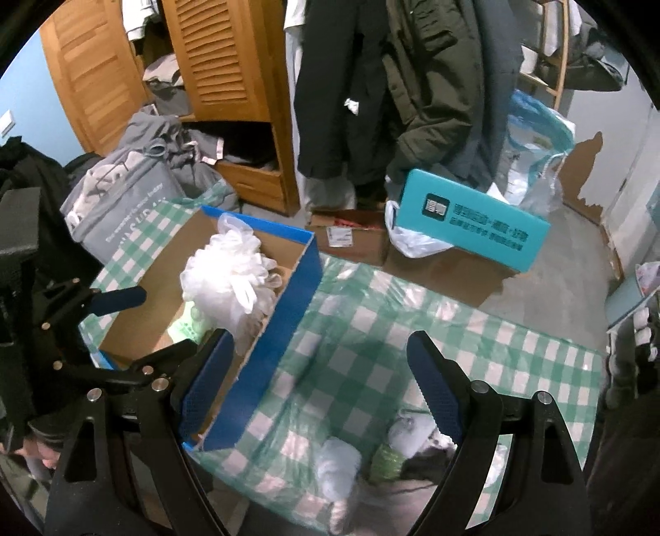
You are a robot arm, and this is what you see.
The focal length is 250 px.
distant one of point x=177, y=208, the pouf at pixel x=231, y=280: Point x=177, y=208
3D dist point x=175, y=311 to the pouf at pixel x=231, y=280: 0.190 meters
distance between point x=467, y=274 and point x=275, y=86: 0.746 meters
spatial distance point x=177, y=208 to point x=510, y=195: 0.786 meters
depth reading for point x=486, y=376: 0.307 meters
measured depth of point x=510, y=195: 0.417 meters
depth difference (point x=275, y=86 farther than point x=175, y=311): 0.197 meters
